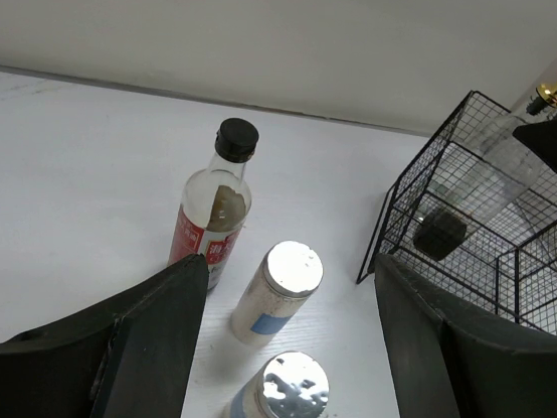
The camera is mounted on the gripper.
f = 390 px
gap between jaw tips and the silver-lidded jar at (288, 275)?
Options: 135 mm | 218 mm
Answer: 218 mm
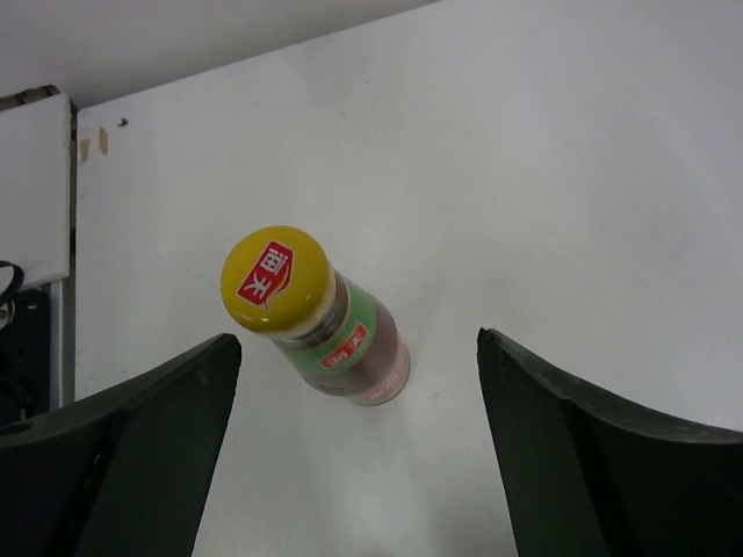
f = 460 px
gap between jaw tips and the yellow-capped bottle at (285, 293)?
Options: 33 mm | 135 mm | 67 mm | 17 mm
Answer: 33 mm
